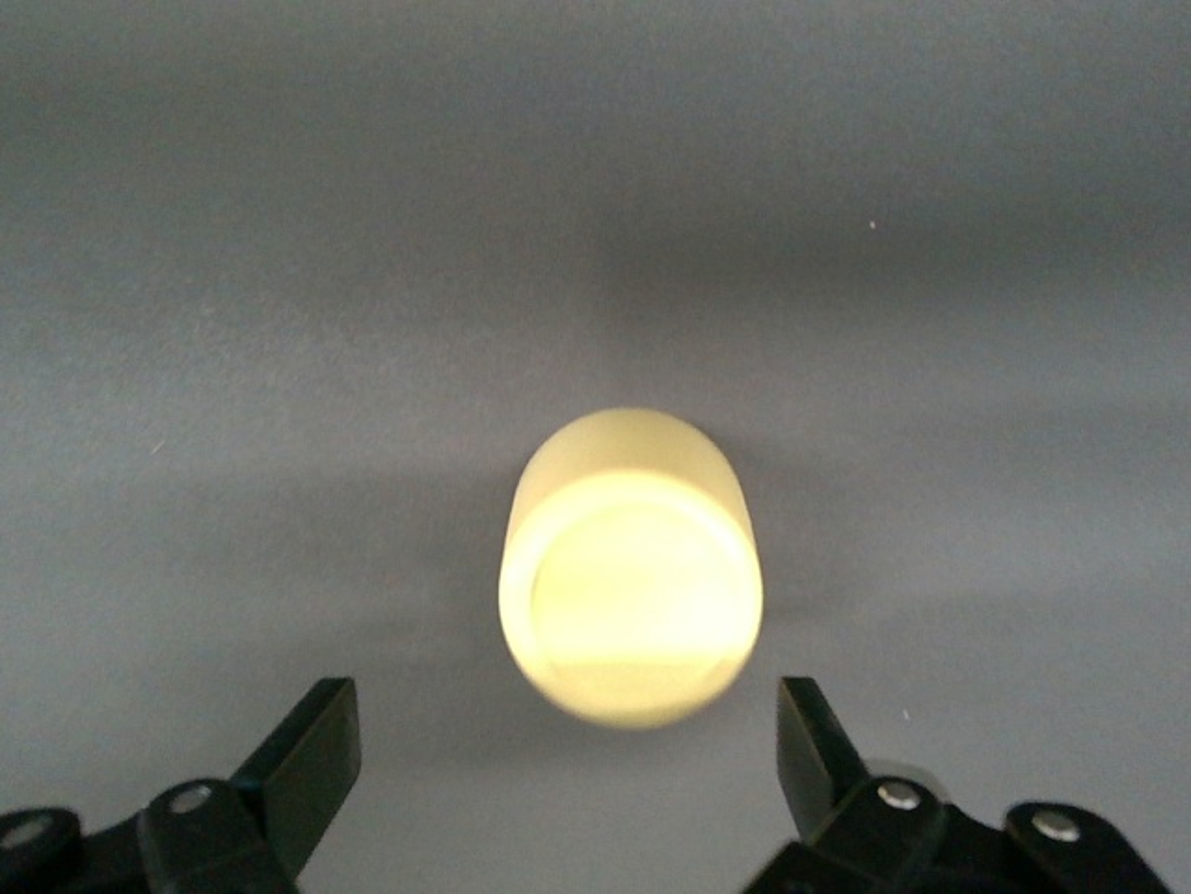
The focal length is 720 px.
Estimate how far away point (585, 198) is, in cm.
23.1
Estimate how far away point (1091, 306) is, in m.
0.233
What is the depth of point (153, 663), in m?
0.249
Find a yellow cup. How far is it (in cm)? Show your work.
Position in the image: (629, 572)
Edges: (505, 552), (760, 583)
Apparent span = √((760 - 505)² + (583 - 552)²) = 257 px
True span ≈ 5.6 cm
Distance = focal length × true span / apparent span = 720 × 5.6 / 257 = 15.7 cm
